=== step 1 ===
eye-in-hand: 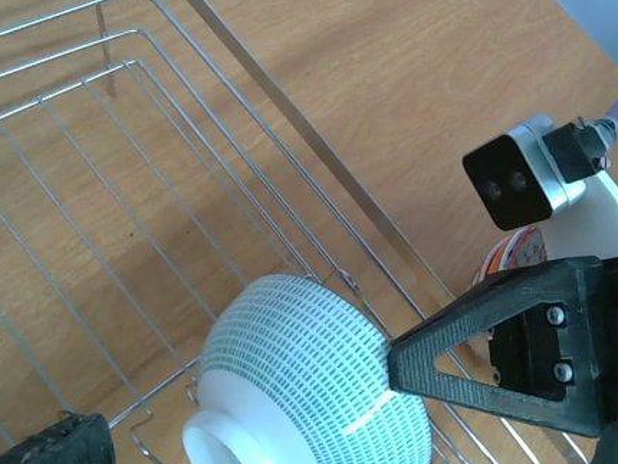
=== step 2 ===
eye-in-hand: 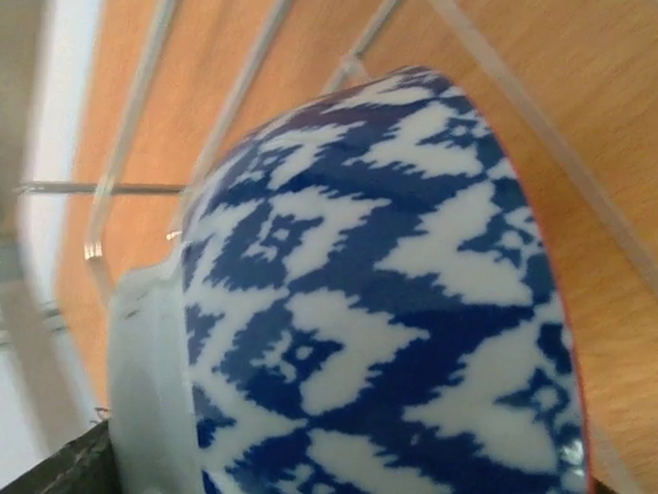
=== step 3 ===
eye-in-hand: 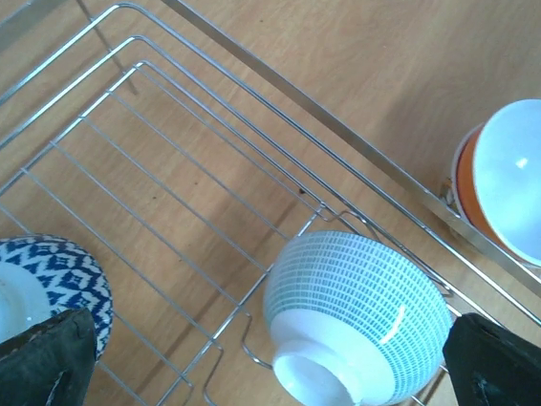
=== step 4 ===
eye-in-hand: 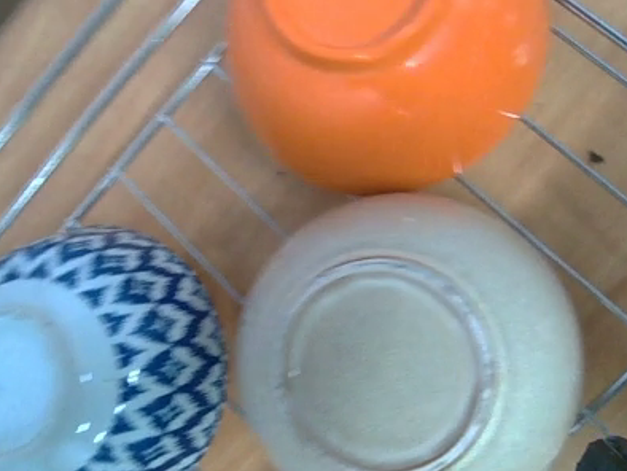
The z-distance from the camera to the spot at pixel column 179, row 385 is 21.9 centimetres.
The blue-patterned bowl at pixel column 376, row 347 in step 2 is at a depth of 5.6 centimetres.
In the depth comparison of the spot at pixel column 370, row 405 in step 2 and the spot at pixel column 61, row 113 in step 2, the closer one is the spot at pixel column 370, row 405 in step 2.
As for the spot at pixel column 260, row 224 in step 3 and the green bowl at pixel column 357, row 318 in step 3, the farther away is the spot at pixel column 260, row 224 in step 3.
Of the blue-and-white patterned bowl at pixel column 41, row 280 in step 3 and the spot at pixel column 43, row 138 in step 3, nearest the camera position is the blue-and-white patterned bowl at pixel column 41, row 280 in step 3.
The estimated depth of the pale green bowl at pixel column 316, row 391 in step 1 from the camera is 20.0 centimetres.
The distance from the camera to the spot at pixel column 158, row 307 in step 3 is 28.9 centimetres.
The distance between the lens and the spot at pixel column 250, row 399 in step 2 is 6.1 centimetres.
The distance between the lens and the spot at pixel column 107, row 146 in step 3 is 31.6 centimetres.
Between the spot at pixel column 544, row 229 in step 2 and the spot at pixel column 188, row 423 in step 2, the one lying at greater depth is the spot at pixel column 544, row 229 in step 2.
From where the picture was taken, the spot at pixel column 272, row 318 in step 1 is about 21.8 centimetres away.
